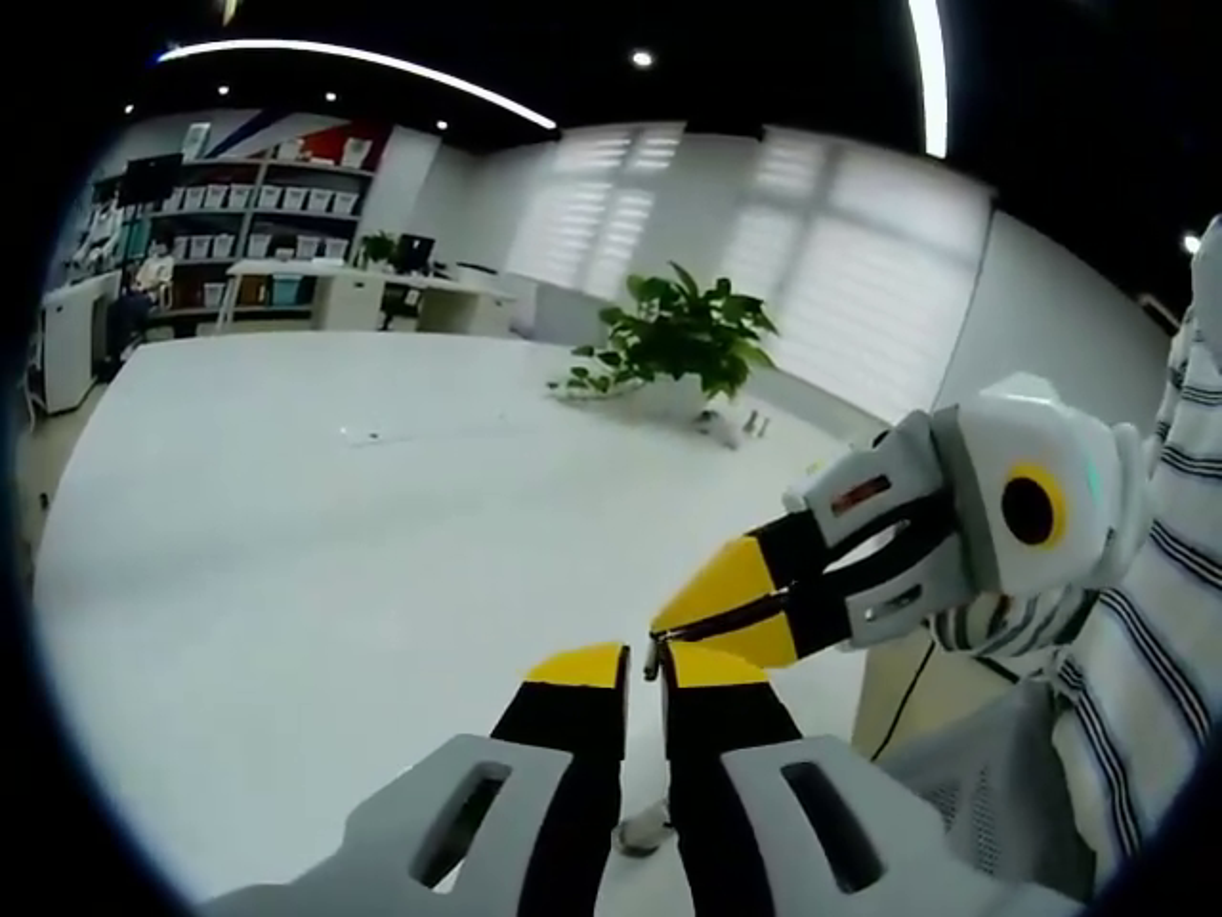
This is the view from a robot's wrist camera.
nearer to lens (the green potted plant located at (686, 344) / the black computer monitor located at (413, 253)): The green potted plant.
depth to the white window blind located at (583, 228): 306.8 centimeters.
